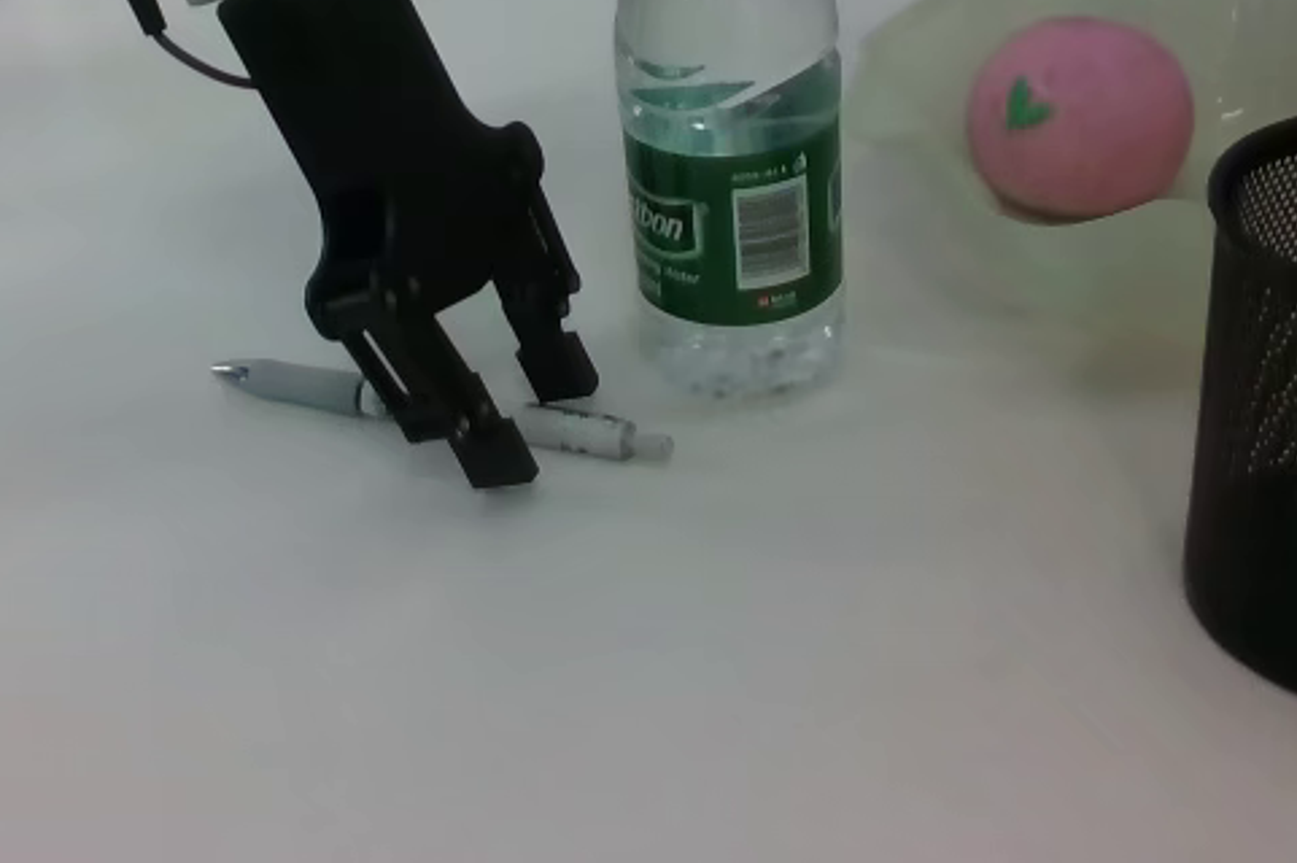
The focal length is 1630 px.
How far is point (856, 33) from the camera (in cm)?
68.9
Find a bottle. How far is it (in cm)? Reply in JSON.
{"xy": [734, 109], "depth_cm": 42.1}
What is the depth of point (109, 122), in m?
0.711
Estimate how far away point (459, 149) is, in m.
0.410
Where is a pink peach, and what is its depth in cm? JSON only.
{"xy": [1079, 117], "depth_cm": 50.4}
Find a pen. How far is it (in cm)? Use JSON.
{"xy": [289, 381], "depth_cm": 51.1}
